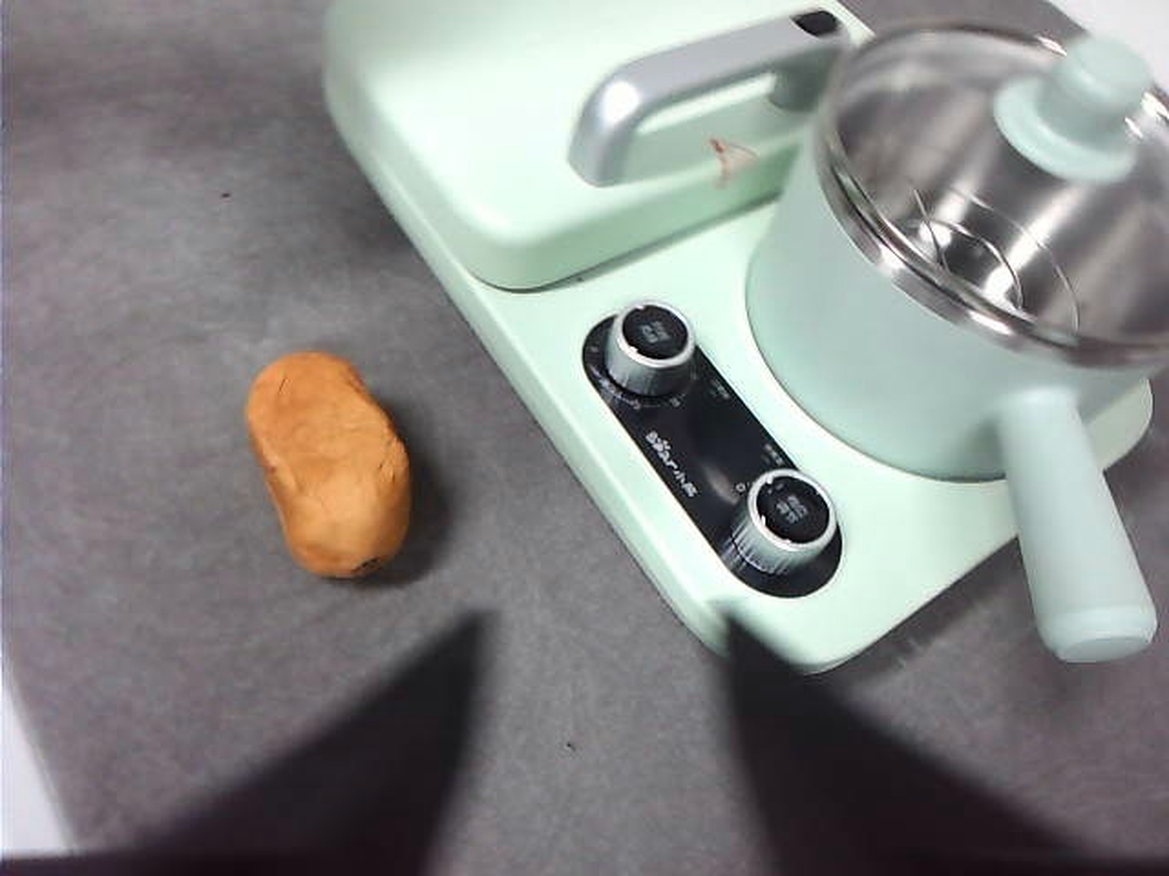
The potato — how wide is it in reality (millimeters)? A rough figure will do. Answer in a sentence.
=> To grasp the potato, the gripper must open about 50 millimetres.
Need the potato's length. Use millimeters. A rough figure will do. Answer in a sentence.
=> Based on the photo, the length of the potato is estimated at 91 millimetres.
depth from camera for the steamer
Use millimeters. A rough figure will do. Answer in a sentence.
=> The z-distance from the camera to the steamer is 284 millimetres.
